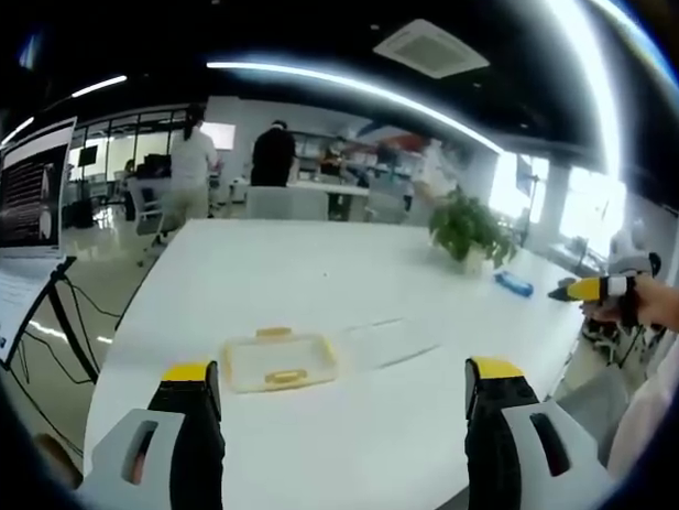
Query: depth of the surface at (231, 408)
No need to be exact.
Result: It's about 24cm away.
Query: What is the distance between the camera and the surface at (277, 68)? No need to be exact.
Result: It's roughly 246cm from the lens.
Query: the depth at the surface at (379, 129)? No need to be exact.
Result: It's about 454cm away.
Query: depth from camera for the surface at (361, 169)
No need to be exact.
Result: Its depth is about 443cm.
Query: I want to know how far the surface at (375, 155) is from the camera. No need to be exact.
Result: 442cm from the camera.
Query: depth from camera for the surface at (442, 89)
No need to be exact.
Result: Close to 273cm.
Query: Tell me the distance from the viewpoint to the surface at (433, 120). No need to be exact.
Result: The depth is 436cm.
